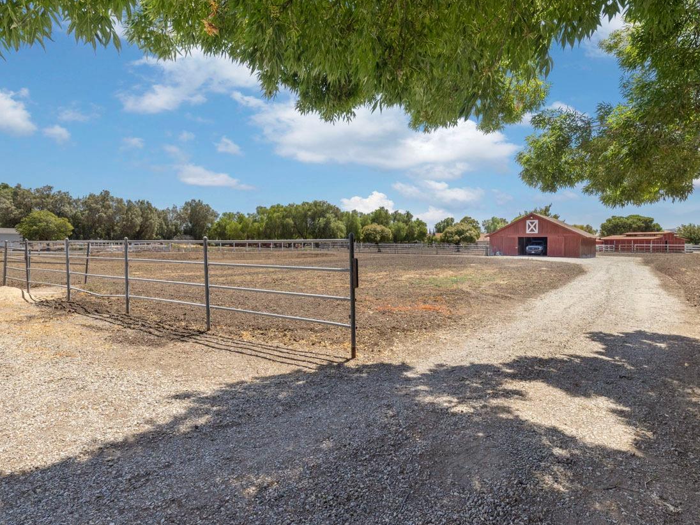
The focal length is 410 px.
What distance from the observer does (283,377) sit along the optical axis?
440 cm

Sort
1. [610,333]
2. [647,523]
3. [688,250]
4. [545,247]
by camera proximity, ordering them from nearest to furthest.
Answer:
[647,523] < [610,333] < [545,247] < [688,250]

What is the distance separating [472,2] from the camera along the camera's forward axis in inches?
98.8

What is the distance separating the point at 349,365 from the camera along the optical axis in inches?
188

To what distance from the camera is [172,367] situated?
4.68 metres

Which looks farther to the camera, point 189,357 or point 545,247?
point 545,247

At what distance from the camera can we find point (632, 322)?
7.06 m

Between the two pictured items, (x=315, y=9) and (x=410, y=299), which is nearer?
(x=315, y=9)

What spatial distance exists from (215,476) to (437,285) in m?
11.0

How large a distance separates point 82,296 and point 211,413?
809cm

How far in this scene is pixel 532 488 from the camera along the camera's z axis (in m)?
2.31

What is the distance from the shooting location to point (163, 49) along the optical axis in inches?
155

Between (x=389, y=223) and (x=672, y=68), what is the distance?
61644 millimetres

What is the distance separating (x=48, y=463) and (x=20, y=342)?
3.92 metres

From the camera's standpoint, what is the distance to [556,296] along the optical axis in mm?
10327

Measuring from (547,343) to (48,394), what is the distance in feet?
19.2

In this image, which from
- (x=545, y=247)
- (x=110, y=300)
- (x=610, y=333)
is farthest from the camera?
(x=545, y=247)

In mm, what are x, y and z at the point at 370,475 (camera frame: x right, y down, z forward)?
(123, 1275, 2461)

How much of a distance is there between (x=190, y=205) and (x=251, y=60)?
81791 millimetres

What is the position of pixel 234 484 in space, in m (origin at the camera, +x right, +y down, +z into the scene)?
(-0.67, 1.30, 2.42)

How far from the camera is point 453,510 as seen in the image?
2130 millimetres

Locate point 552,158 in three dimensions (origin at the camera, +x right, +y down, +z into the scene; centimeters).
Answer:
(324, -166, 643)

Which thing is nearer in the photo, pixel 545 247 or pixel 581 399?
pixel 581 399
